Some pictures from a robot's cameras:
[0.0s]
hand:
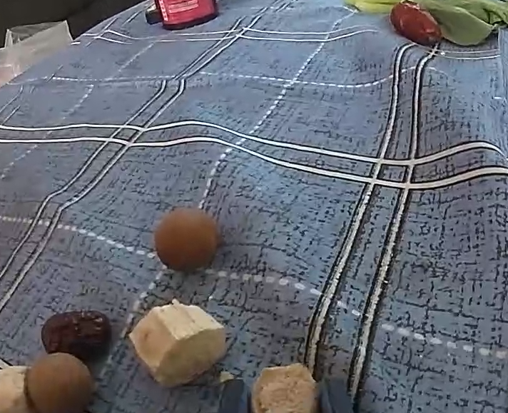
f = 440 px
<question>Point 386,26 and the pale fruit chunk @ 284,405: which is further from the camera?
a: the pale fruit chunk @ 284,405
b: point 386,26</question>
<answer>b: point 386,26</answer>
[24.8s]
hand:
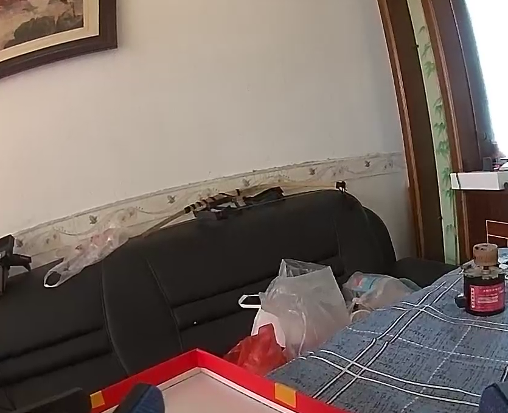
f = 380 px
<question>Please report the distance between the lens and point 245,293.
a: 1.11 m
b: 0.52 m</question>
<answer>a: 1.11 m</answer>
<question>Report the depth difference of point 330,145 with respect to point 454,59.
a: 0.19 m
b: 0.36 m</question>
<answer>b: 0.36 m</answer>
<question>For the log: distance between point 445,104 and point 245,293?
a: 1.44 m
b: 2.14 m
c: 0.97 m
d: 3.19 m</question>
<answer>c: 0.97 m</answer>
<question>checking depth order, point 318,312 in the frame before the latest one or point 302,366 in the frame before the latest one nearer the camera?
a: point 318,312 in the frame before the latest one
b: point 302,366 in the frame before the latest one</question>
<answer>b: point 302,366 in the frame before the latest one</answer>
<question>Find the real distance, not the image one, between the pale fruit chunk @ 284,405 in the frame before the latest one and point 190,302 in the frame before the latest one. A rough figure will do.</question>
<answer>0.06 m</answer>
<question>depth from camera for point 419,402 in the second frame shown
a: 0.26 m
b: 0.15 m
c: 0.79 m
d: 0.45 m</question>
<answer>a: 0.26 m</answer>
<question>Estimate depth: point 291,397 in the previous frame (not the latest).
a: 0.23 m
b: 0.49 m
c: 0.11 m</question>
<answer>c: 0.11 m</answer>
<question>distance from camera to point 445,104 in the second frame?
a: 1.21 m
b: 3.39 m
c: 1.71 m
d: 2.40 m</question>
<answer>a: 1.21 m</answer>
